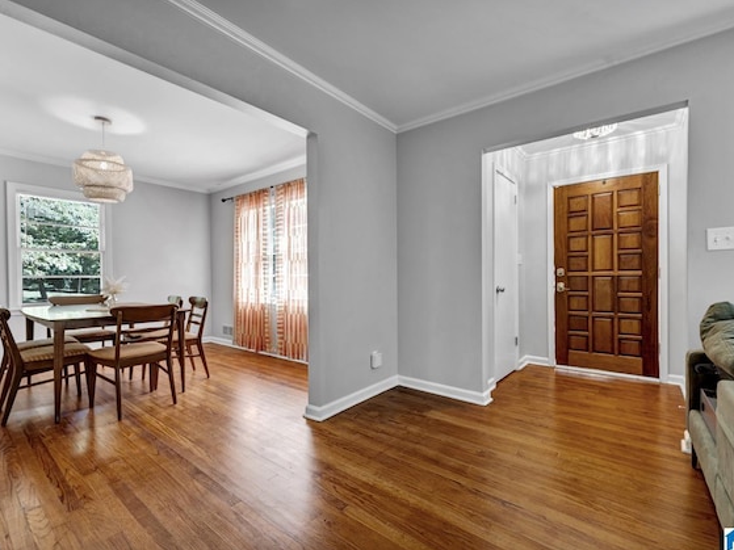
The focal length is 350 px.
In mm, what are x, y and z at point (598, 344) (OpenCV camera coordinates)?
(2520, 757, 3759)

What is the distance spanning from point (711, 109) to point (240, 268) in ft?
17.5

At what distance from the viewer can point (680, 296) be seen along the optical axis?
3.30 m

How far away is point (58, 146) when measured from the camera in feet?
13.4

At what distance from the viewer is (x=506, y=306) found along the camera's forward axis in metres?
3.71

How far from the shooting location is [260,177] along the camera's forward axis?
5287mm

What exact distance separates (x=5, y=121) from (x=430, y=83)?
3944 millimetres

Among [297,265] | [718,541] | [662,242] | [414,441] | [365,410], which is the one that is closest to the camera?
[718,541]

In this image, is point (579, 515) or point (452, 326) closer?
point (579, 515)

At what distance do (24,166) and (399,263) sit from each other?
4.63 metres

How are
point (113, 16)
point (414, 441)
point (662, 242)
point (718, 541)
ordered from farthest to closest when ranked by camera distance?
point (662, 242), point (414, 441), point (113, 16), point (718, 541)

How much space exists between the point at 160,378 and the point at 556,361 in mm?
4402

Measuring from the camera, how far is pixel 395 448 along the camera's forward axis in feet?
7.33

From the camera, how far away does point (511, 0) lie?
1.86 metres

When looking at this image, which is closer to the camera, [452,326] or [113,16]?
[113,16]

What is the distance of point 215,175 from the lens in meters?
5.30

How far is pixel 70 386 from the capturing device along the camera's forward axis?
3664 millimetres

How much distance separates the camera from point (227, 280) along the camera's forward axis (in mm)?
5848

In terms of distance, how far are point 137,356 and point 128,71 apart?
2.17 metres

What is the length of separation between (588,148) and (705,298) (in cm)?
237

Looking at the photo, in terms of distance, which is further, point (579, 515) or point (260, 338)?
point (260, 338)

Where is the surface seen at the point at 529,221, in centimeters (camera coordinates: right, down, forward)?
(197, -65, 419)

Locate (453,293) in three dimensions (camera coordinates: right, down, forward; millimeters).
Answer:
(779, 164, 3129)
